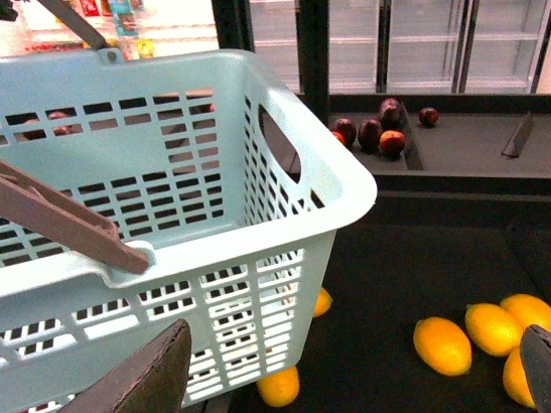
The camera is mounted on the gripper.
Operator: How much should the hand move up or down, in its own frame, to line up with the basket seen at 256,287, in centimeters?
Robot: In the end effector's frame, the vertical correction needed to align with the basket seen at 256,287 is 6.4 cm down.
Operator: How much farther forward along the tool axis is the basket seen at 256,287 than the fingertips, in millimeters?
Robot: 108 mm or so.
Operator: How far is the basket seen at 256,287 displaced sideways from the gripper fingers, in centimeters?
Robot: Roughly 4.6 cm to the left for the basket seen at 256,287.
